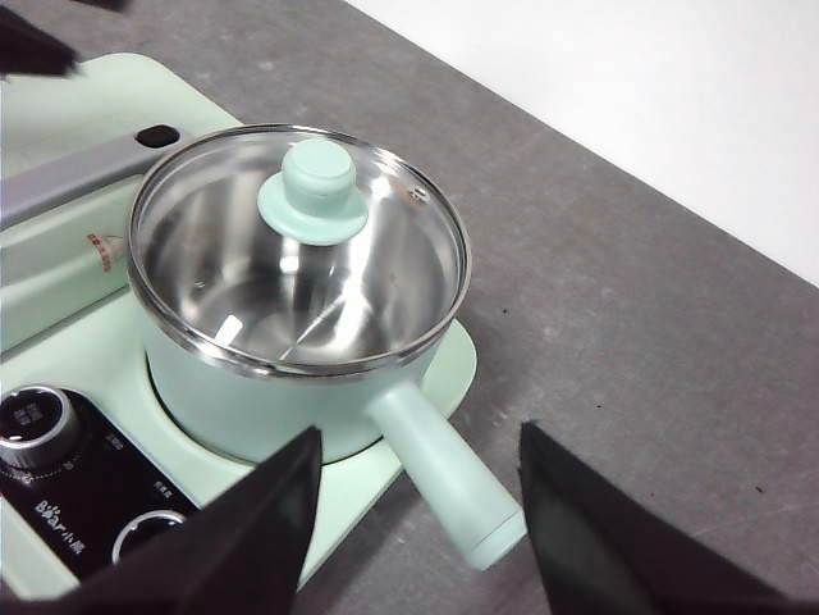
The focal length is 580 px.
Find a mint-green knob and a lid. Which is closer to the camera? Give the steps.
Mint-green knob: at (311, 201), depth: about 24.3 cm
Lid: at (365, 272), depth: about 30.2 cm
Depths: 24.3 < 30.2
Closer to the camera: mint-green knob
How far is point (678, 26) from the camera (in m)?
0.562
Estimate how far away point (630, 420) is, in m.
0.436
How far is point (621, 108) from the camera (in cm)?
63.6
